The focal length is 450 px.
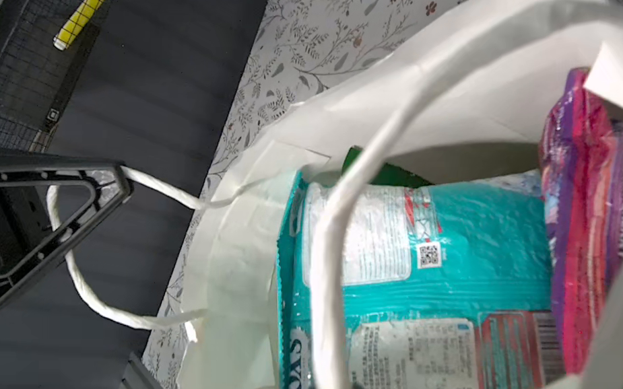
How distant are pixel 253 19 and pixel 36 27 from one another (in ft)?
1.208

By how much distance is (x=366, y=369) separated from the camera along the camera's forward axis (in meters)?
0.211

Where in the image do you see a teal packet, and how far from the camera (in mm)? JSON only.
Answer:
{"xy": [414, 248], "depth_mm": 216}

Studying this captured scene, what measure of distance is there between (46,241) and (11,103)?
0.533 meters

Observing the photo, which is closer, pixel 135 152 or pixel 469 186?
pixel 469 186

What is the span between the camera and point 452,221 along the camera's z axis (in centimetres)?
21.4

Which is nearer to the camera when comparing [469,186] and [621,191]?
[621,191]

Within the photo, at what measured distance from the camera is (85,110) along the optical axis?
2.333ft

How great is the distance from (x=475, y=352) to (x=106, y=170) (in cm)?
17.8

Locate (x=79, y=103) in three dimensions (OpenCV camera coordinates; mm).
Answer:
(-353, -133, 705)

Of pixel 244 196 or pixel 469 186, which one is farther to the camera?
pixel 244 196

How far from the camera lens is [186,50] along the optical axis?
31.28 inches

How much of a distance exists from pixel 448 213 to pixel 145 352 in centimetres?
70.0

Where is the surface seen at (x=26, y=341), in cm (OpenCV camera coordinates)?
(-42.1, 20.0, 72.1)

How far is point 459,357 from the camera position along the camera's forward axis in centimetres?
20.2

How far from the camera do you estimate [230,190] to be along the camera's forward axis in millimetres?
270

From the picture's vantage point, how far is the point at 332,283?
93 millimetres

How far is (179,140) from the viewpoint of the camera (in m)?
0.813
